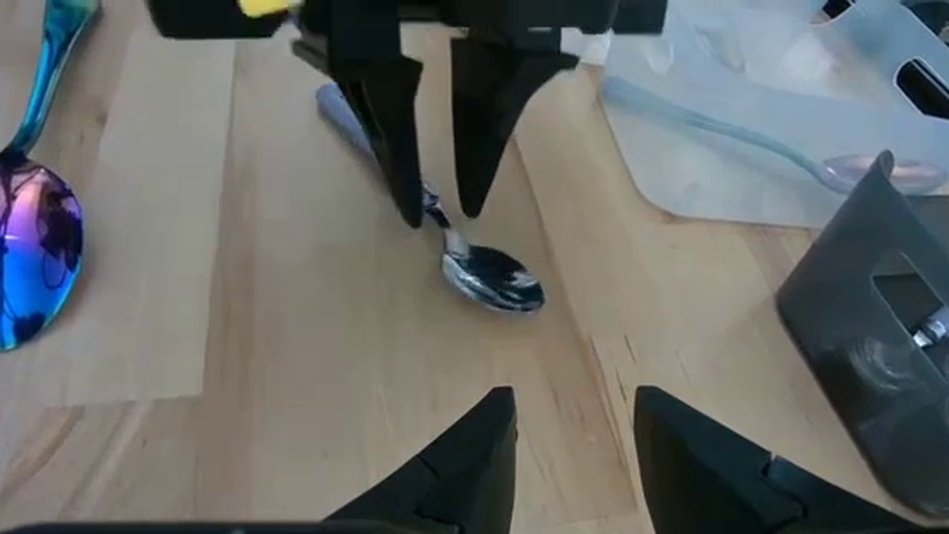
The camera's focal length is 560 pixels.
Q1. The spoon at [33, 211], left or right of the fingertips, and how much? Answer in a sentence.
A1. Compared with the fingertips, the spoon at [33, 211] sits off to the side by 17.9 centimetres to the left.

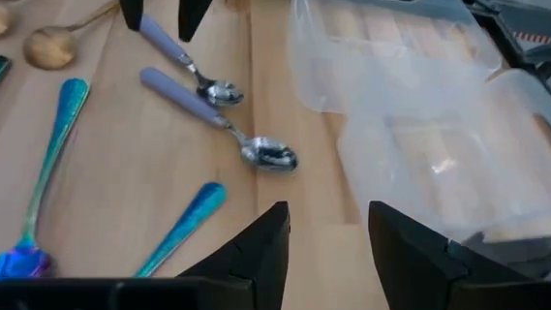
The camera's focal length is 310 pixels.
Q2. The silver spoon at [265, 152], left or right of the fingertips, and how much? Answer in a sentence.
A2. Compared with the fingertips, the silver spoon at [265, 152] sits off to the side by 4.2 centimetres to the left.

